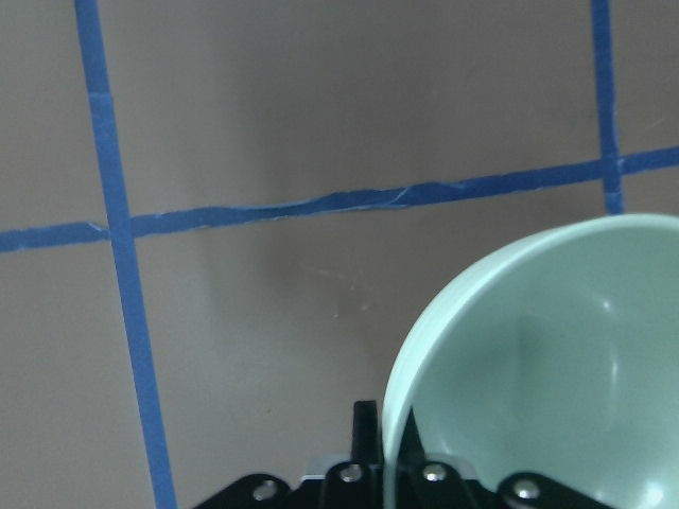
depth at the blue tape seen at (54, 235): 22.4 cm.
